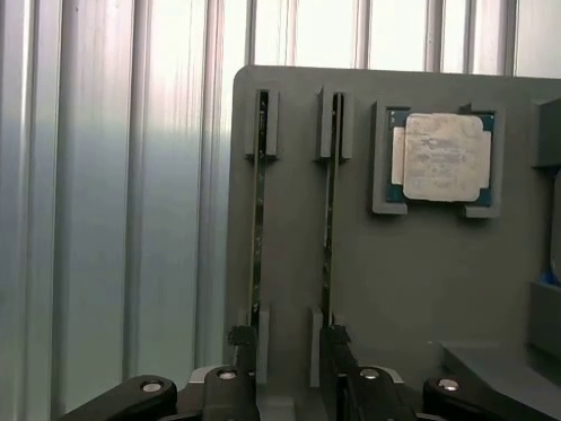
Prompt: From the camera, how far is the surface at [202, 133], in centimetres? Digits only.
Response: 24.0

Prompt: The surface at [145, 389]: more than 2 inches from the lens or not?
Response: yes

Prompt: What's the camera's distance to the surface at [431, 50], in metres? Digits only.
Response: 0.241

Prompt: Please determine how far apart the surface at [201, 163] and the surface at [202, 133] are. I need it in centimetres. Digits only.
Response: 1.6

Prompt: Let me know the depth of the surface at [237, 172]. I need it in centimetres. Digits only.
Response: 23.5

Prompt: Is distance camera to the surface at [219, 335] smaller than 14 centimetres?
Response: no

